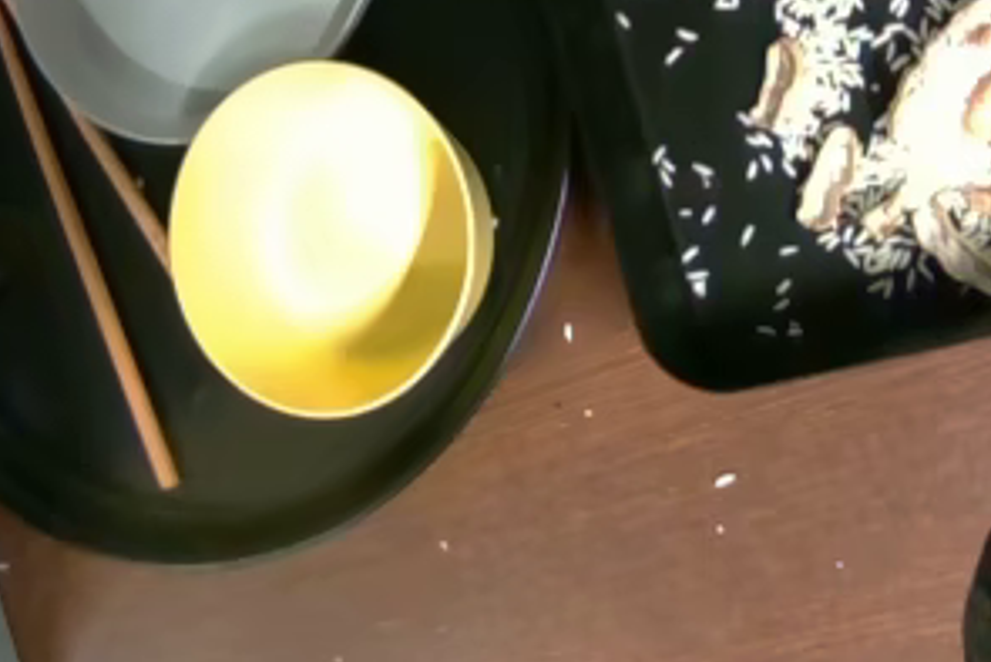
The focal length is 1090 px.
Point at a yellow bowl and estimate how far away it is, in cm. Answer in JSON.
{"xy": [330, 206], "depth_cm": 41.3}
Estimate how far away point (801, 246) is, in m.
0.347
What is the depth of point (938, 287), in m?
0.328
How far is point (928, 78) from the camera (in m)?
0.324
